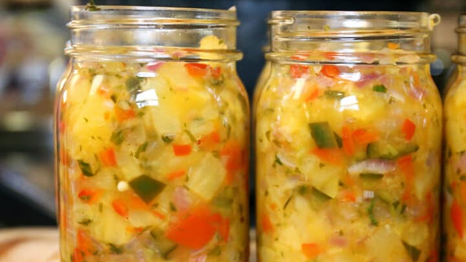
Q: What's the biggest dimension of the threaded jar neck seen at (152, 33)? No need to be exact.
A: 7 cm
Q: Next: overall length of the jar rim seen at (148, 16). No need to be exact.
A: 7 cm
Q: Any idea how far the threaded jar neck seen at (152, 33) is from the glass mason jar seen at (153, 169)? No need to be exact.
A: 5 cm
